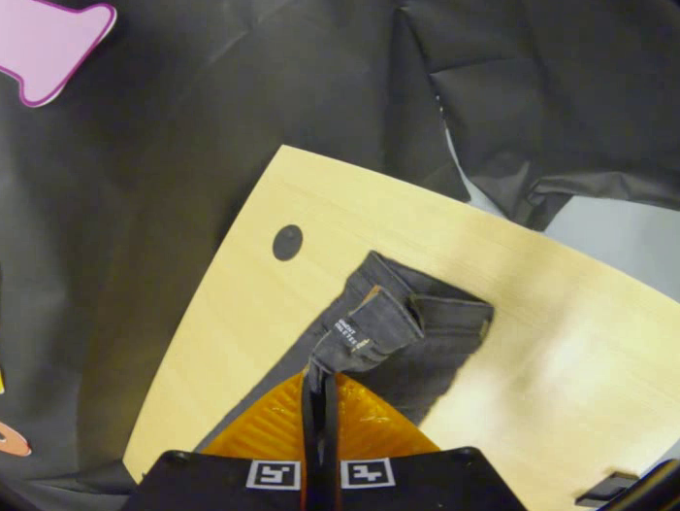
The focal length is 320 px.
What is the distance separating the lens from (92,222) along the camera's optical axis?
0.304 metres

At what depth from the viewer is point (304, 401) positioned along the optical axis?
0.111 meters

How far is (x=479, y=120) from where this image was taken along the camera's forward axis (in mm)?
707

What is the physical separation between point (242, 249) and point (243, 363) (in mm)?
201

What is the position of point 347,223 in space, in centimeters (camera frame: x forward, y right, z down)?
(38.4, 1.0, -4.4)

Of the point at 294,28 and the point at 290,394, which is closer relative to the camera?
the point at 290,394

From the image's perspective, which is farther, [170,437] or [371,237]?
[170,437]

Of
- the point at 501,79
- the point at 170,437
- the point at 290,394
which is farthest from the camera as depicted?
the point at 501,79

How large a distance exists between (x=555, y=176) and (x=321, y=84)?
82.9 centimetres

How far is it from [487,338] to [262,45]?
520 millimetres

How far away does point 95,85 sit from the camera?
8.97 inches

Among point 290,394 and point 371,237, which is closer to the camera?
point 290,394

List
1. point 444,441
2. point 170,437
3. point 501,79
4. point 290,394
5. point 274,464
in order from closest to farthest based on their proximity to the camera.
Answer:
point 274,464
point 290,394
point 444,441
point 170,437
point 501,79

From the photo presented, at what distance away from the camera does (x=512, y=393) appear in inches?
8.91

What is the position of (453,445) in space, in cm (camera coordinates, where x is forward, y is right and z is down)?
(23.4, 11.4, 20.8)

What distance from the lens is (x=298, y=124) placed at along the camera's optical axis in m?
0.488

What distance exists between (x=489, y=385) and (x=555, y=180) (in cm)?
92.1

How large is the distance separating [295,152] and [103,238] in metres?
0.335

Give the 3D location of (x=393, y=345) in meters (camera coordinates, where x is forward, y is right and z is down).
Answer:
(0.148, 0.027, 0.051)

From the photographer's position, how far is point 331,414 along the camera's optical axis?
100 mm

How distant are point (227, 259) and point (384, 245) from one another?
10.77 inches

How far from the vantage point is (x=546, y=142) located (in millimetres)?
697

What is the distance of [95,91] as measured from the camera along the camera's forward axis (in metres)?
0.233
